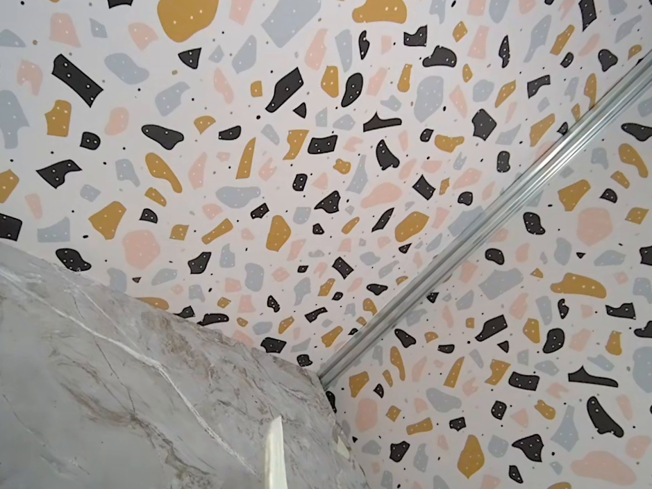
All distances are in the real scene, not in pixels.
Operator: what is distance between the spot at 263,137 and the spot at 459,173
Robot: Approximately 36.5 cm.
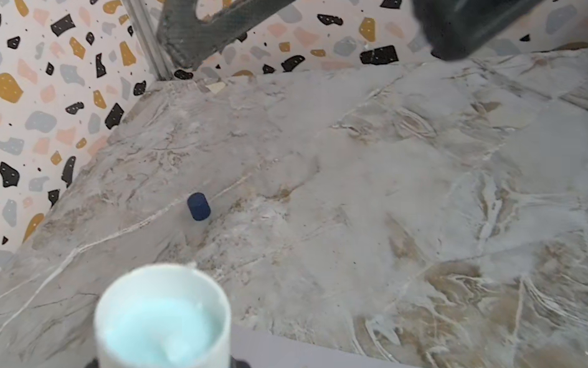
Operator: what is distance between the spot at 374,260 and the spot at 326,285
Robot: Approximately 5.3 cm.
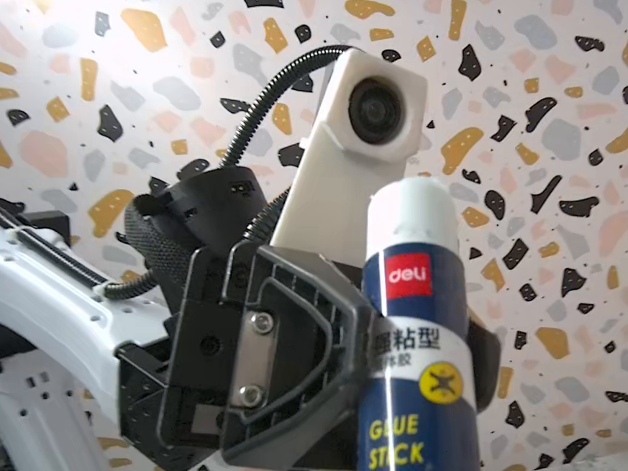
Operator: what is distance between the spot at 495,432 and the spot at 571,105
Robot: Approximately 48.5 cm.
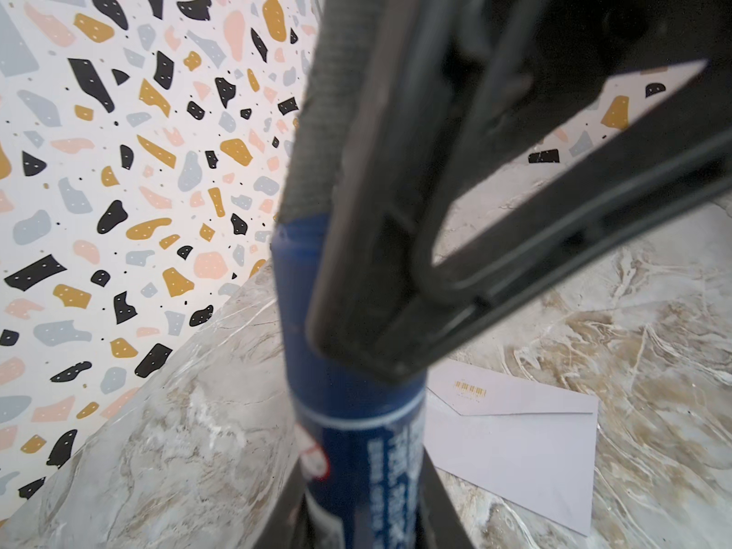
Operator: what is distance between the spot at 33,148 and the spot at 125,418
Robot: Approximately 35.2 cm.
